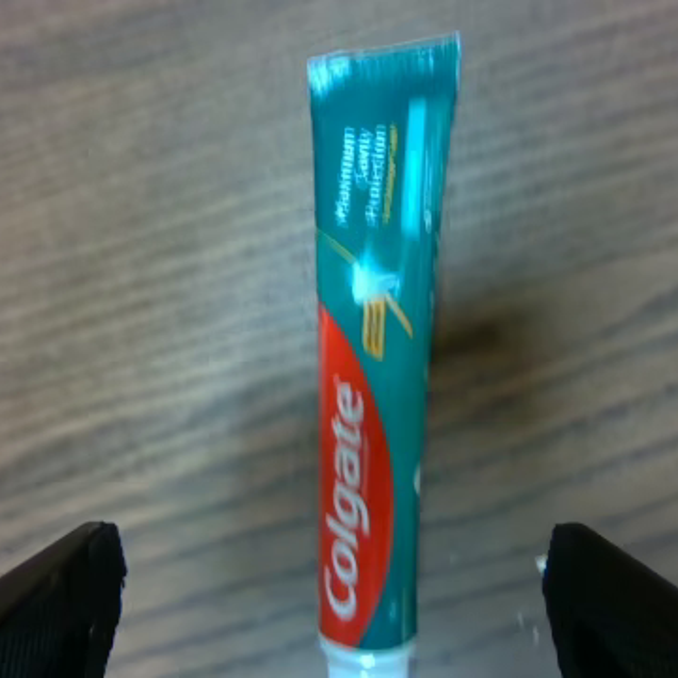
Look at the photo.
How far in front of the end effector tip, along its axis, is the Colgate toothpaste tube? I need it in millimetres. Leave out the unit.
69
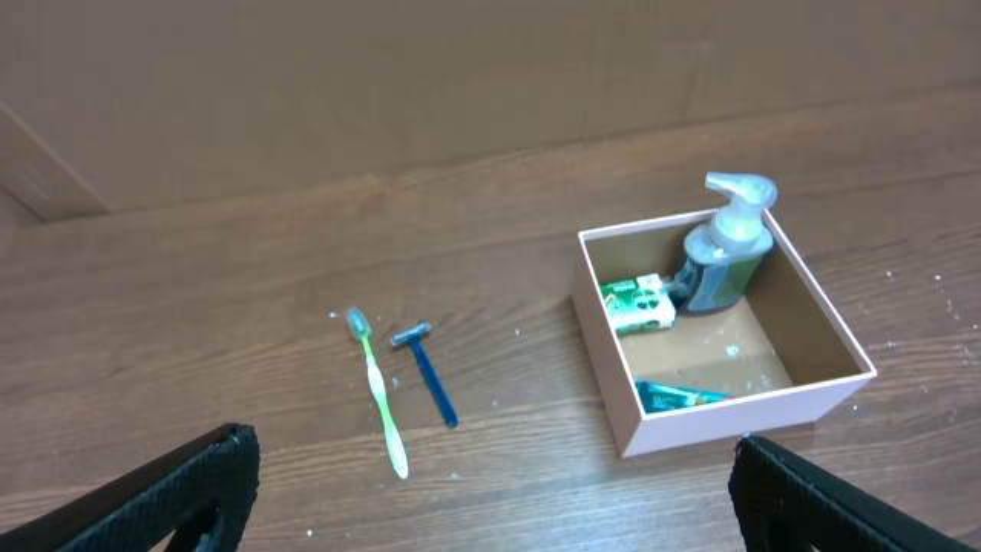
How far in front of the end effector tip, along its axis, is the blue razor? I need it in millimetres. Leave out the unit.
371
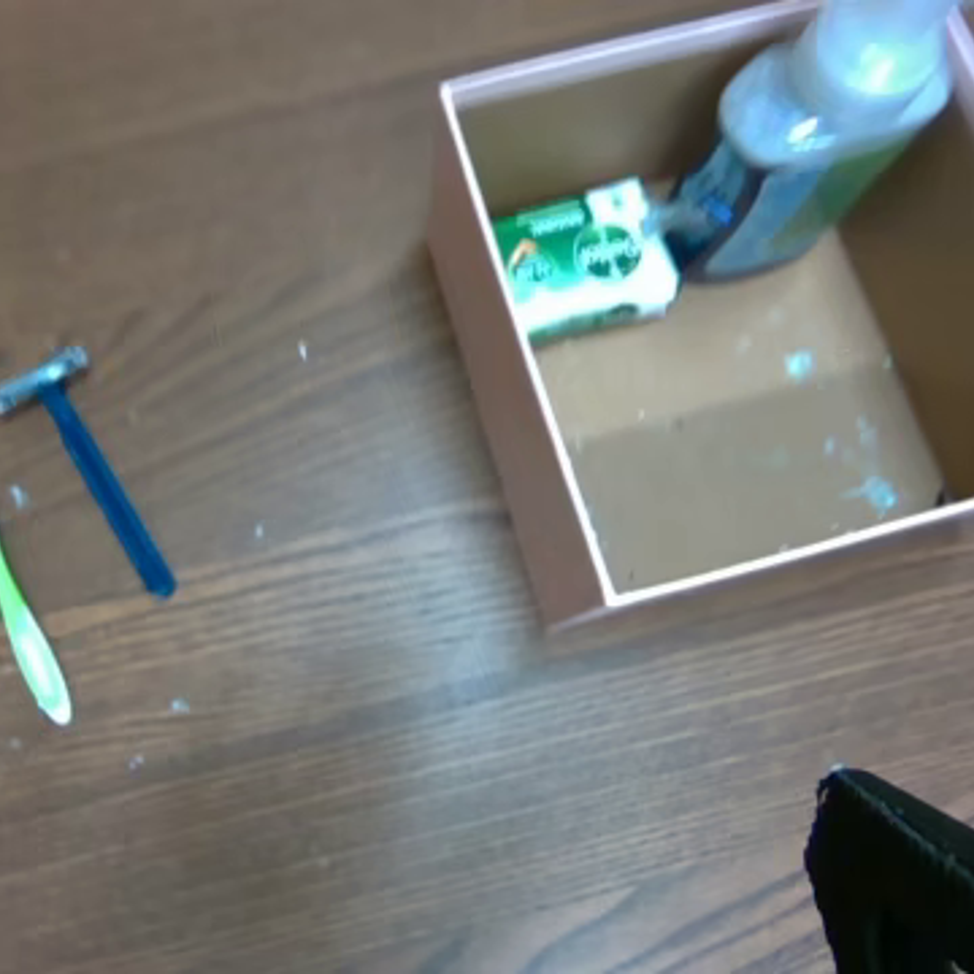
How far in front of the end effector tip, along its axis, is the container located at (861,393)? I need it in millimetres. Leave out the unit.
290
